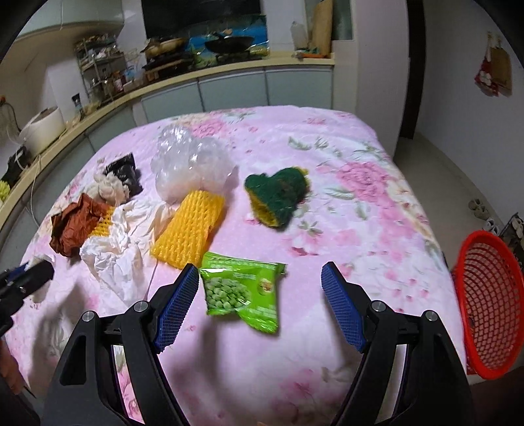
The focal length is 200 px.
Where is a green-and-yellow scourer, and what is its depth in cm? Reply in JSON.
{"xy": [278, 195], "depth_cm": 16.9}
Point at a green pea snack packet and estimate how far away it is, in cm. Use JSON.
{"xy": [242, 290], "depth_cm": 12.1}
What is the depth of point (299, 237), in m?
0.168
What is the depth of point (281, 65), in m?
0.840
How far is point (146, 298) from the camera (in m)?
0.138
